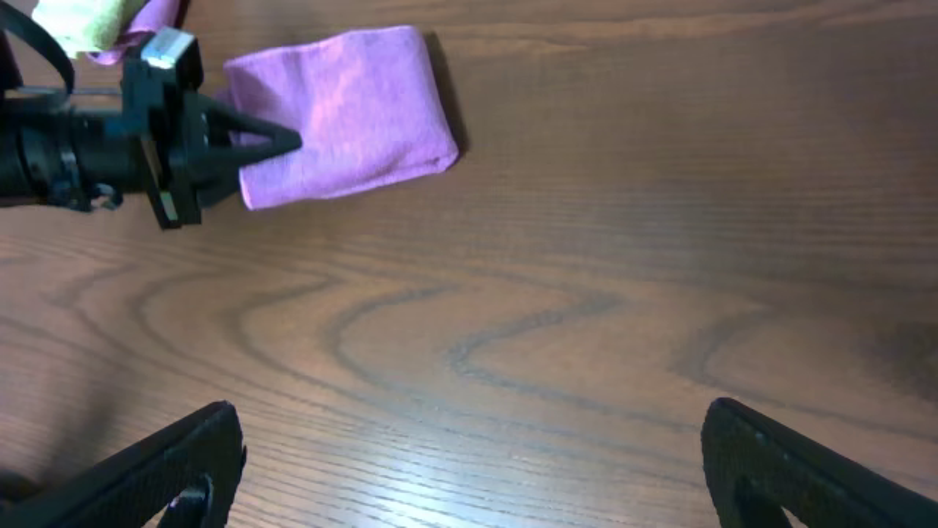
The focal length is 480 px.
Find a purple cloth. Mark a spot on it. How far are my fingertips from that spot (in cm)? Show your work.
Where the fingertips would meet: at (463, 436), depth ≈ 9.5 cm
Purple cloth: at (343, 88), depth ≈ 34.1 cm
Forward = object depth − fingertip depth = 34.1 − 9.5 = 24.6 cm
Right of the fingertips ≈ -8.7 cm
Down from the fingertips ≈ -15.9 cm
Distance = √(forward² + right² + down²) = √(24.6² + (-8.7)² + (-15.9)²) = 30.6 cm
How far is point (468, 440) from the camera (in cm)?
28.9
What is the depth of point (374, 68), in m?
0.341
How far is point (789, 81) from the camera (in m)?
0.283
